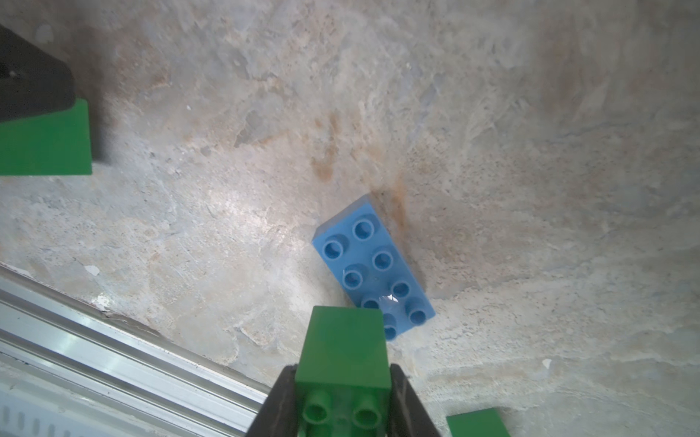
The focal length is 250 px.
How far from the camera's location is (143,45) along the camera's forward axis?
11.4cm

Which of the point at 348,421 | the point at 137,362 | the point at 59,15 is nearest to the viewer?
the point at 348,421

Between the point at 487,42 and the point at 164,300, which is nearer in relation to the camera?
the point at 487,42

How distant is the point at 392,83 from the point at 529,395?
0.625 feet

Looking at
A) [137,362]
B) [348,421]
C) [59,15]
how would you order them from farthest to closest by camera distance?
1. [137,362]
2. [59,15]
3. [348,421]

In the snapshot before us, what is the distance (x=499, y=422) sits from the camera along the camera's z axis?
154 millimetres

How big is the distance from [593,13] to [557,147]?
0.159 ft

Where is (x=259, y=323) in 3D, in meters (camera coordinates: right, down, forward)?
(-0.055, 0.060, 0.147)

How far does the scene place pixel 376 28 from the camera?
111 mm

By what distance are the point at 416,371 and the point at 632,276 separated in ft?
0.410

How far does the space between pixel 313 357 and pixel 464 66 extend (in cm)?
12.9

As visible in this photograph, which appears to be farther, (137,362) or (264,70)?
(137,362)

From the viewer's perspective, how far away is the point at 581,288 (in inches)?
5.45

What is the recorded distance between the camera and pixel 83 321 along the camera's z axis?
148 mm

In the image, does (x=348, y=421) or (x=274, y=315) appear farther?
(x=274, y=315)

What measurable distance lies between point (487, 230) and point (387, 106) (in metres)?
0.077

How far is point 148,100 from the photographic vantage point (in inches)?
4.69

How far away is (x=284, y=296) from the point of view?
143 millimetres

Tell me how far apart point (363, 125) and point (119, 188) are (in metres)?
0.131

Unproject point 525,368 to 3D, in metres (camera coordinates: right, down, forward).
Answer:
(0.107, 0.085, 0.152)

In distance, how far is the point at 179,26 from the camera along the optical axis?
0.112 meters

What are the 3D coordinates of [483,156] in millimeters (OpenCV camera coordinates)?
(63, -27, 123)

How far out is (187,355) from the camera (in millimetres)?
154
